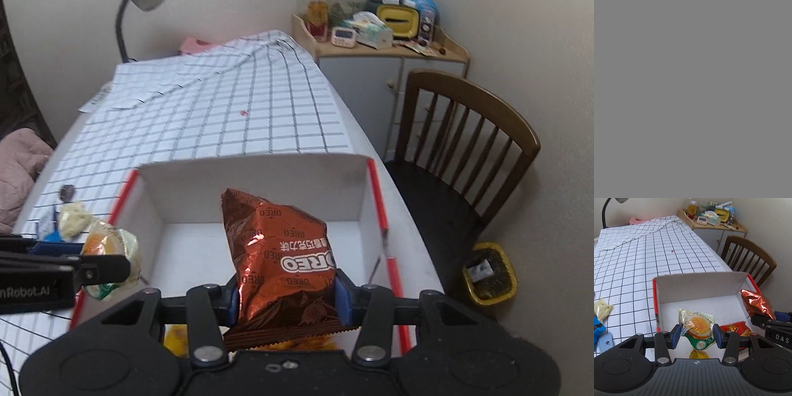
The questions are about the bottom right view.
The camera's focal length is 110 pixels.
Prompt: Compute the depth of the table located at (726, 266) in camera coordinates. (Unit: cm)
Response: Depth: 51.4cm.

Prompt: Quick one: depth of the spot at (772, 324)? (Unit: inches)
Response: The camera is 5.1in from the spot at (772, 324).

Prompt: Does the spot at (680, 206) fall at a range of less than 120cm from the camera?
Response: yep

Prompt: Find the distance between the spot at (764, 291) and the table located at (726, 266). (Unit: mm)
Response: Roughly 726mm in a straight line.

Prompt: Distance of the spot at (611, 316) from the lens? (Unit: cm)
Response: The camera is 28.7cm from the spot at (611, 316).

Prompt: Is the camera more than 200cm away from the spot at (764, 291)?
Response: nope

